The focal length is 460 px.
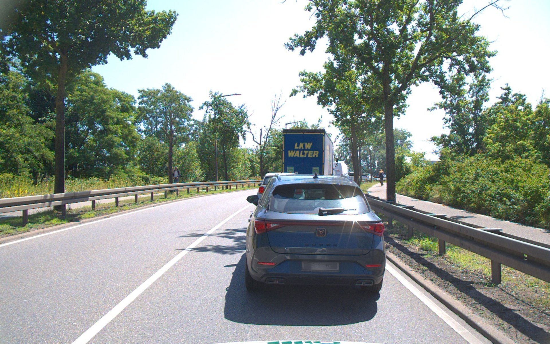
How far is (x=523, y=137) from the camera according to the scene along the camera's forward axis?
18355 millimetres

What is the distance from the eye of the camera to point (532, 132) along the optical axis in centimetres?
1902

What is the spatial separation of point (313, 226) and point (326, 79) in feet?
73.9

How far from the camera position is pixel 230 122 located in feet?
123

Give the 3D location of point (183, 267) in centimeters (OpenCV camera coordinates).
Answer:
(-151, 147, 730)

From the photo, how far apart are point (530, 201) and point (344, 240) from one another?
30.5 feet

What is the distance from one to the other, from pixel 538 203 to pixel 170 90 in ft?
185

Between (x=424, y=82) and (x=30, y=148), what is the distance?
2638 centimetres

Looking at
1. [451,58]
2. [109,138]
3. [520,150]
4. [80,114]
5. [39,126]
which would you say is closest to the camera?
[451,58]

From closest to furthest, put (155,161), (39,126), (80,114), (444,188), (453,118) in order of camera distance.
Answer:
1. (444,188)
2. (453,118)
3. (39,126)
4. (80,114)
5. (155,161)

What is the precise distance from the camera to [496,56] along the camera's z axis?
12.5 meters

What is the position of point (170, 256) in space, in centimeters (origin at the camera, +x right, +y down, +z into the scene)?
(-194, 148, 821)

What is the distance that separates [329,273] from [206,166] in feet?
167

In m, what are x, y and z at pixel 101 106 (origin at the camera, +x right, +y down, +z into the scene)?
(-15.83, -5.29, 41.09)

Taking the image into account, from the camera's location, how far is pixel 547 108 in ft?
57.1

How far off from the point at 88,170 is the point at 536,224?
3593 cm

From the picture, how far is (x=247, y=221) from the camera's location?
1422 centimetres

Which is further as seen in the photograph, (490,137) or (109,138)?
(109,138)

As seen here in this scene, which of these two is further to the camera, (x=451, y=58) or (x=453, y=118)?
(x=453, y=118)

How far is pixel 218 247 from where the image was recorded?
9.18 m

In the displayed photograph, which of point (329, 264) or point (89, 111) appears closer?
point (329, 264)

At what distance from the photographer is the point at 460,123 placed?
2373 cm

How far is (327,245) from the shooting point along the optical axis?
485 centimetres
